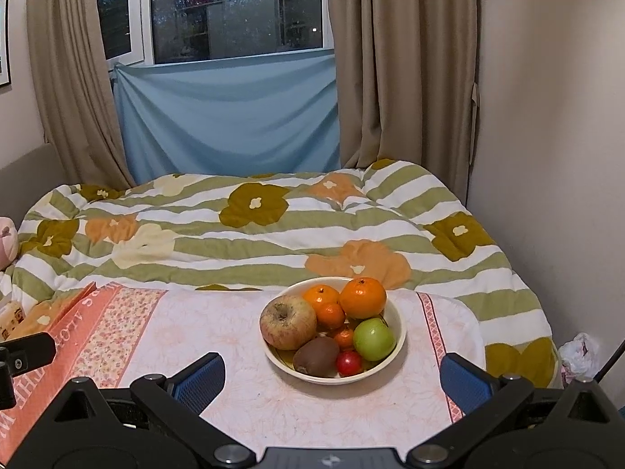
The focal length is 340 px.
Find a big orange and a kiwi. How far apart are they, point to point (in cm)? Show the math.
Big orange: at (363, 297), depth ≈ 41.7 cm
Kiwi: at (315, 360), depth ≈ 39.8 cm
Offset across the image ≈ 9.6 cm
Depth offset = 41.7 − 39.8 = 1.9 cm
Straight-line distance = √(offset across the image² + depth offset²) = √(9.6² + 1.9²) = 9.8 cm
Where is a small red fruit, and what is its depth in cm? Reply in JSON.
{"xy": [348, 360], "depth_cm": 40.9}
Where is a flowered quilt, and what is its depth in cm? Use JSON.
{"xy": [388, 221], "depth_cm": 102.3}
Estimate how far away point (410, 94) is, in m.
1.214
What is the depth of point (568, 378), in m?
0.708
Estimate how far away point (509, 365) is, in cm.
64.8
